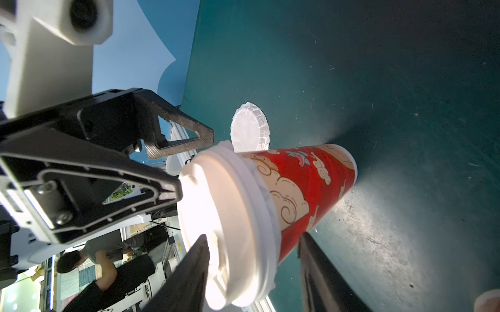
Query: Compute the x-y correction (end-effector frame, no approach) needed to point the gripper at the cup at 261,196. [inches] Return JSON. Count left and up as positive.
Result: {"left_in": -0.2, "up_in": 1.1}
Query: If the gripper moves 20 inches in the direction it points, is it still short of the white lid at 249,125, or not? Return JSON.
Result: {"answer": false}
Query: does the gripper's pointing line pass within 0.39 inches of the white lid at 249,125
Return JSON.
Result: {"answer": false}
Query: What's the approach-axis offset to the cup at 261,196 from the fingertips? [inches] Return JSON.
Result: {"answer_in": 0.2}
